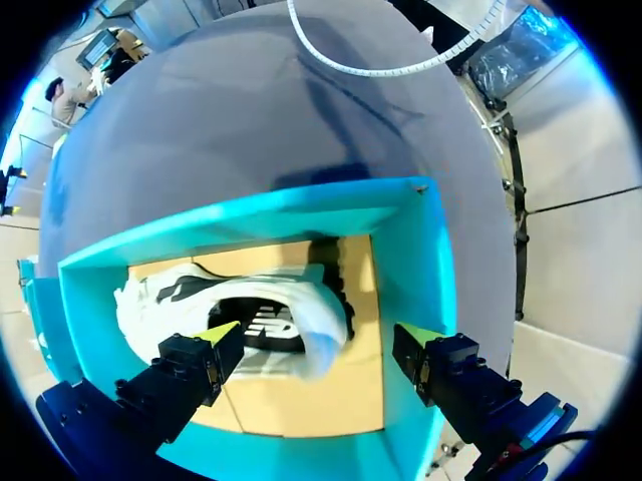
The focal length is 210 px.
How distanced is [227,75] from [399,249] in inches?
14.69

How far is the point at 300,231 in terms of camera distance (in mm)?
167

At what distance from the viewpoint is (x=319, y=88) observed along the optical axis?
0.784 feet

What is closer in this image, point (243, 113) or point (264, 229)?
point (264, 229)

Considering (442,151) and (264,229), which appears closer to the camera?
(264,229)

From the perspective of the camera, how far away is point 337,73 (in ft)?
0.788

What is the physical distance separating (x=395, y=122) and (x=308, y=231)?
7.75 inches

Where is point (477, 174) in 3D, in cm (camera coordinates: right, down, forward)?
(22.6, -10.0, 22.8)

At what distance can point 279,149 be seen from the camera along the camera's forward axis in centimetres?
23.5

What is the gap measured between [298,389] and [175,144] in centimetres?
38.5

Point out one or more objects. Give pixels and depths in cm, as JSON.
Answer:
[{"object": "shoe", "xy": [252, 317], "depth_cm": 18.3}]

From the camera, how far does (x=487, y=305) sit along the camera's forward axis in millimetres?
220

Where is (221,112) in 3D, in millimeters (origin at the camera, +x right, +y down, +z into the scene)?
(-143, -194, 241)

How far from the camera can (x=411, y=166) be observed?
0.231 m

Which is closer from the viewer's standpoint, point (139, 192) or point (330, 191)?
point (330, 191)

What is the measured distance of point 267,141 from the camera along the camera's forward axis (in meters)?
0.236

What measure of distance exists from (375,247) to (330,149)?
12.5 centimetres

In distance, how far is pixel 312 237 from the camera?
0.207 m
